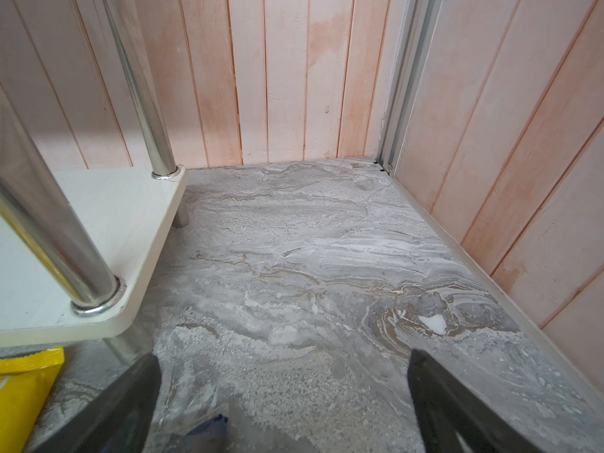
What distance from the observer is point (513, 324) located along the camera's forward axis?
0.238 metres

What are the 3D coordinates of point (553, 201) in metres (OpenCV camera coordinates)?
(0.238, -0.023, 0.263)

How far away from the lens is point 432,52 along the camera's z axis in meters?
0.385

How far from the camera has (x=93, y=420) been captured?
0.060 m

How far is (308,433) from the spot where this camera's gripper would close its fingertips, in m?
0.104

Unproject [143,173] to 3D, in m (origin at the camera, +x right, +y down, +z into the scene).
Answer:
(-0.181, -0.056, 0.271)

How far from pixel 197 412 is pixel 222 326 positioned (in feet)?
0.196

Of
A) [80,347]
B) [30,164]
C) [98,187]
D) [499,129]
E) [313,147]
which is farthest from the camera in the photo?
[313,147]

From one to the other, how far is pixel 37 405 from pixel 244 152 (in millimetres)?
404

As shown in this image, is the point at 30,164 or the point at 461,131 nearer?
the point at 30,164

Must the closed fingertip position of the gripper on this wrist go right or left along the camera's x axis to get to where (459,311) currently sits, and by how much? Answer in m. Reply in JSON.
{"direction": "right", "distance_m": 0.150}

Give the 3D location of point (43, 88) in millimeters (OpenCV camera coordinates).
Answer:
(-397, -200, 350)

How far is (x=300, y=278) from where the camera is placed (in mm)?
258

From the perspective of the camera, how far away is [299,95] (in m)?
0.436

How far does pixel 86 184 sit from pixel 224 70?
26.1 cm

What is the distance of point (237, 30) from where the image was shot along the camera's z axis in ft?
1.205

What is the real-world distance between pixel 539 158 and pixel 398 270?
0.562 ft

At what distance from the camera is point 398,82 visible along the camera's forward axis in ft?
1.429

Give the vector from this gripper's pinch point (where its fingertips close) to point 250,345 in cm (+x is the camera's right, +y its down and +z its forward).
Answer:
(-3.4, 4.1, 10.9)

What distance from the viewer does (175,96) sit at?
1.297ft

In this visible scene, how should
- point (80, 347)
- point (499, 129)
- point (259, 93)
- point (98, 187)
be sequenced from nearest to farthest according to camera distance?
1. point (80, 347)
2. point (98, 187)
3. point (499, 129)
4. point (259, 93)

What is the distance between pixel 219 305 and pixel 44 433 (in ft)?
0.440

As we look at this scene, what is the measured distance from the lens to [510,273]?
0.998 ft

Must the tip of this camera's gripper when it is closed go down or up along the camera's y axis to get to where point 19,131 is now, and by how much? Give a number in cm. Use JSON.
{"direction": "up", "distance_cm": 8.8}

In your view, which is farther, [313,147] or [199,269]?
[313,147]

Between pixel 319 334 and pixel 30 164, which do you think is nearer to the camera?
pixel 30 164
